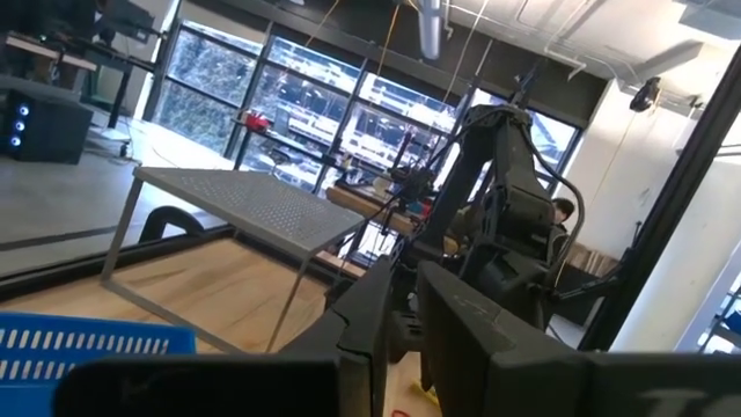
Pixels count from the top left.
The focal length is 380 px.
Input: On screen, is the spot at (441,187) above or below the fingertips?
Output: Above.
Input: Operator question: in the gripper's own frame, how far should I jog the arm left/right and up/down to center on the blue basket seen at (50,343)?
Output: 10.5 in left and 5.6 in down.
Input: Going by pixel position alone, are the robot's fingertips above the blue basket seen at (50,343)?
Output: Yes.
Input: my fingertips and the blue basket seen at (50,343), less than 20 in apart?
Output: Yes.
